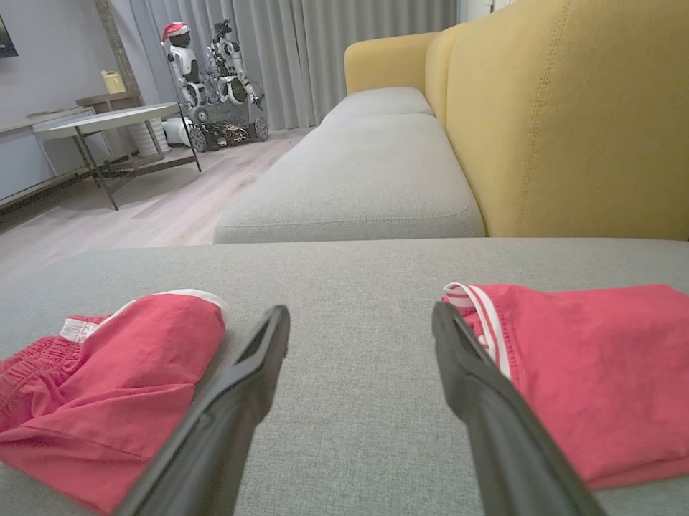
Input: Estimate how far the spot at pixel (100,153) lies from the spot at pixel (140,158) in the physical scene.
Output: 0.42 m
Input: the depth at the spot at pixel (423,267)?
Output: 0.41 m
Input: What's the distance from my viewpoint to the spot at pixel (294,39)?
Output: 3.45 m
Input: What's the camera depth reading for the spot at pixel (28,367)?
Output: 0.27 m
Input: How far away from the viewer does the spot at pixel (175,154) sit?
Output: 3.27 m
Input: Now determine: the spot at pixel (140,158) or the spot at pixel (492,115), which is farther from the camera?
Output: The spot at pixel (140,158)
